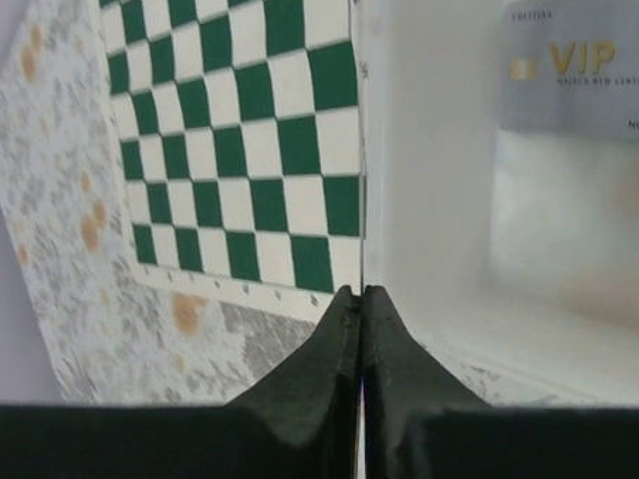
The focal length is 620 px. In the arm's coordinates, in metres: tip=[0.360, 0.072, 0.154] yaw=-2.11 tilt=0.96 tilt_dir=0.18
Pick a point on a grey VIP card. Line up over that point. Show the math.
Grey VIP card: at (590, 76)
Where the gripper would land: (609, 213)
Error right in the picture ≈ -0.009 m
Error up in the picture ≈ 0.055 m
Picture right, in the arm's axes = (cos(yaw), sin(yaw)) = (cos(-2.11), sin(-2.11)) = (-0.513, -0.858)
Picture up, in the arm's axes = (-sin(yaw), cos(yaw)) = (0.858, -0.513)
Move = error right × picture right + error up × picture up = -0.009 × (-0.513, -0.858) + 0.055 × (0.858, -0.513) = (0.052, -0.020) m
Target = tip + move = (0.360, 0.072) + (0.052, -0.020) = (0.412, 0.052) m
Distance to move = √(0.052² + (-0.020)²) = 0.056 m
Already lined up (within 0.02 m)? 0.056 ≥ 0.02, so no
